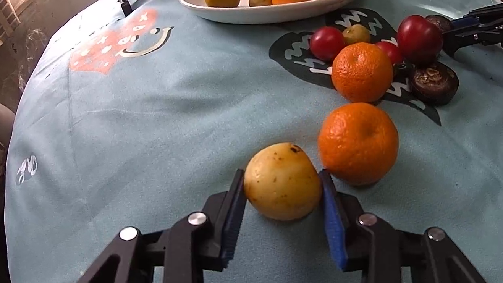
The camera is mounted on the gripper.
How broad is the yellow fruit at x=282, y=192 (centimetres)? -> Roughly 3.5 cm
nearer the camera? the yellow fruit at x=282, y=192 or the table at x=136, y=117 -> The yellow fruit
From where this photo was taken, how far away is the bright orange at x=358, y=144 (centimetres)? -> Roughly 10.9 cm
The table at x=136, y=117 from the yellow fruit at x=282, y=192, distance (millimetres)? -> Roughly 144 mm
